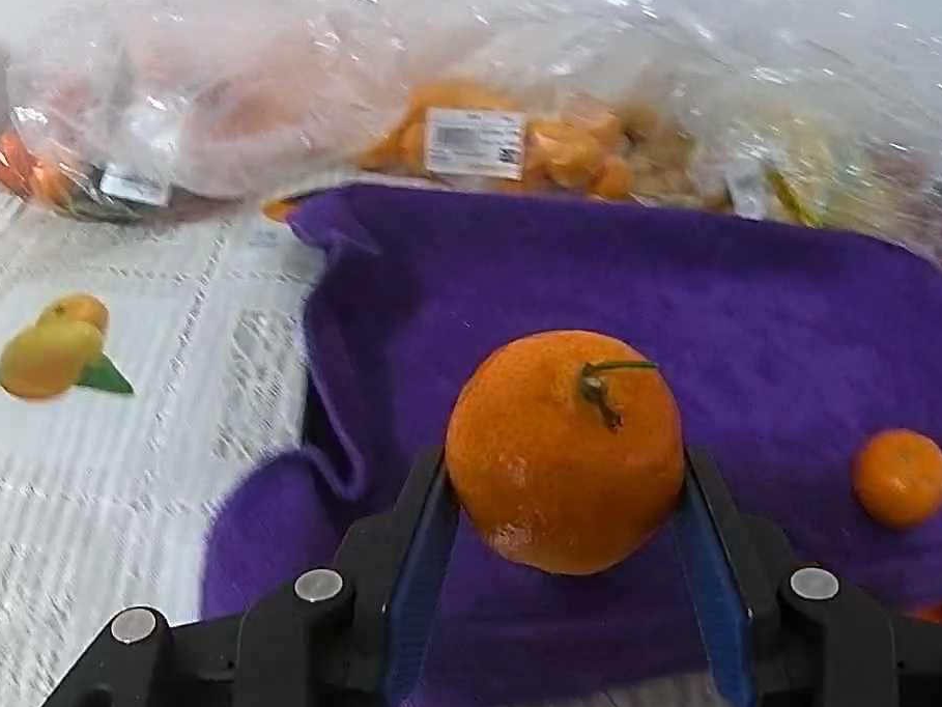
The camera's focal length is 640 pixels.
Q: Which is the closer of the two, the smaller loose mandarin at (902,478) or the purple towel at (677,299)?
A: The smaller loose mandarin.
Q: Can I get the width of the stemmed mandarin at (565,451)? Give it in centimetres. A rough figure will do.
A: About 4 cm.
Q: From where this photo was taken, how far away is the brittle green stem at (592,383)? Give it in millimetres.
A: About 97 mm.
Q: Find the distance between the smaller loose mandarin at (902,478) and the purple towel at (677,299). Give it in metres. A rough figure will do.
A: About 0.14 m.
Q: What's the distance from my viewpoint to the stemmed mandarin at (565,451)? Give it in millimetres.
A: About 92 mm.
